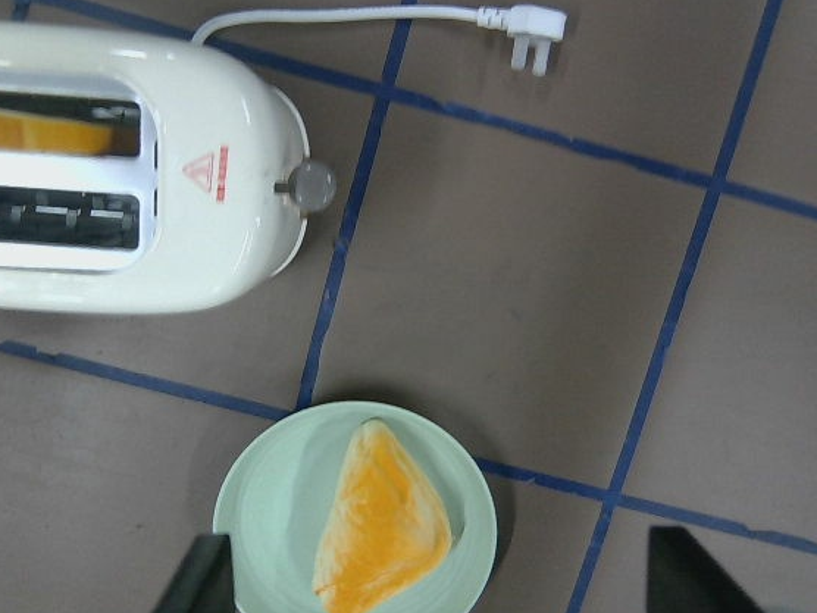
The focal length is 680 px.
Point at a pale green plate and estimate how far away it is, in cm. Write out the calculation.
Pixel: (275, 497)
Edge pixels: (213, 526), (495, 526)
Size in pixels = 495 - 213 = 282 px
Actual size ≈ 19.5 cm
Depth = focal length · actual size / size in pixels = 680 · 19.5 / 282 = 47.0 cm
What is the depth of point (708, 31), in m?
0.447
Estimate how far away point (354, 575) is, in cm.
45.0
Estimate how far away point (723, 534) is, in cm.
50.2
